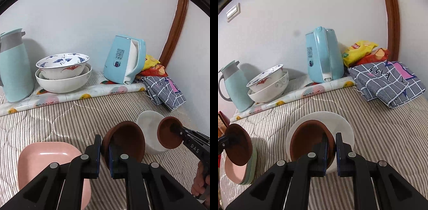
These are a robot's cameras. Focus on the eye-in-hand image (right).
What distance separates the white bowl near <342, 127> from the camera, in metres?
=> 0.178 metres.
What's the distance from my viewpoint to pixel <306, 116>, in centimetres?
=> 20.1 centimetres.
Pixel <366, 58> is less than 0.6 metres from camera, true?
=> Yes.
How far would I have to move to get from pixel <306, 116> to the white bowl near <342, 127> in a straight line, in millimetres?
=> 77 millimetres.
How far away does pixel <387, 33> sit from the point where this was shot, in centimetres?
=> 37.8 centimetres.
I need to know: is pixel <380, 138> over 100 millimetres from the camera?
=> Yes.
